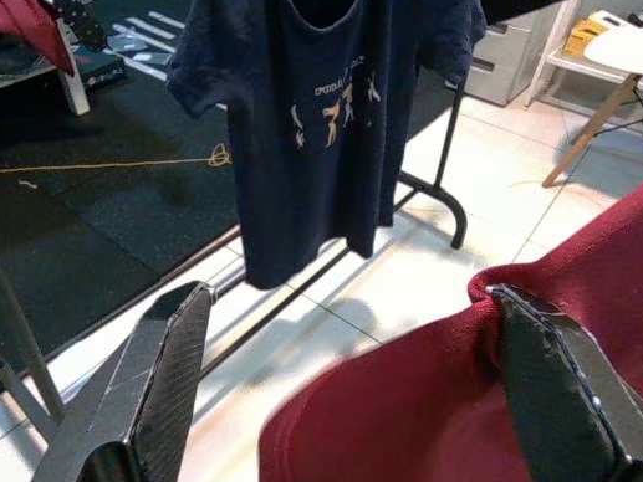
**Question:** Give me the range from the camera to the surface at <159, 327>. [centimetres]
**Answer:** 8.5 centimetres

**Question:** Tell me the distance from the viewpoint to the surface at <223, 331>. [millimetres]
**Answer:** 1083 millimetres

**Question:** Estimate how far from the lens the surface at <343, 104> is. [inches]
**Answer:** 29.6 inches

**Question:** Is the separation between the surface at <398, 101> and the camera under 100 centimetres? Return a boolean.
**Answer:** true

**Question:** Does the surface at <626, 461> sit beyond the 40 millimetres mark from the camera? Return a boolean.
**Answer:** true

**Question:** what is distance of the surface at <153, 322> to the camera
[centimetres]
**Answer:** 8.6 centimetres

